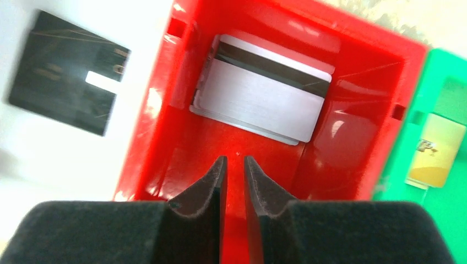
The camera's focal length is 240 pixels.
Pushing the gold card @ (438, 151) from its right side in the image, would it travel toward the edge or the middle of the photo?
the middle

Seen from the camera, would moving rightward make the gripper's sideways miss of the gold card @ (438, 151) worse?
no

